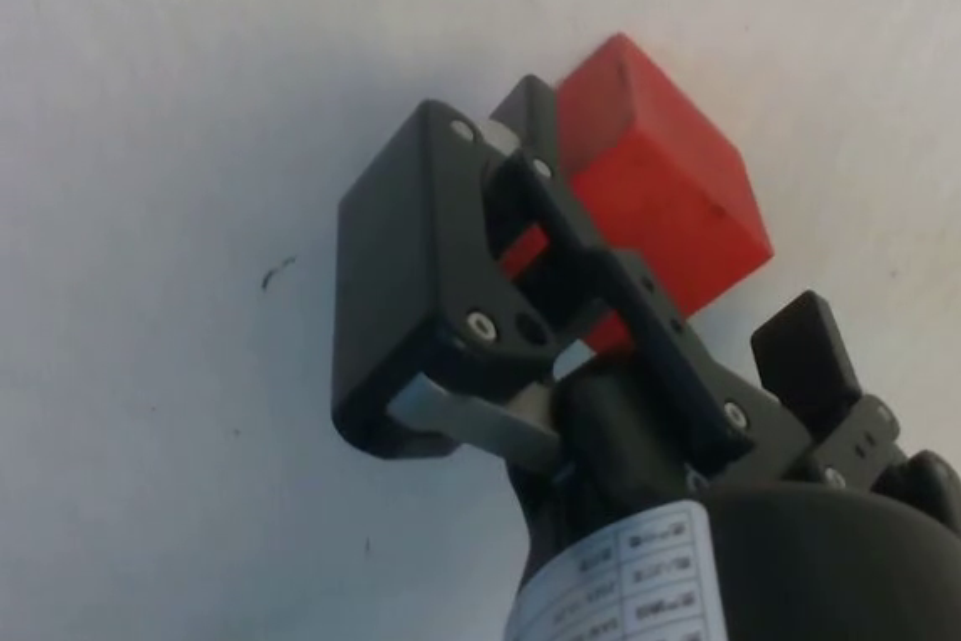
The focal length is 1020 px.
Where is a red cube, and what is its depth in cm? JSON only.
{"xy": [664, 187], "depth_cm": 21.9}
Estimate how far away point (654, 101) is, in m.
0.23
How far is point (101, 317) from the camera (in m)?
0.31
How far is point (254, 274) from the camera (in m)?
0.30
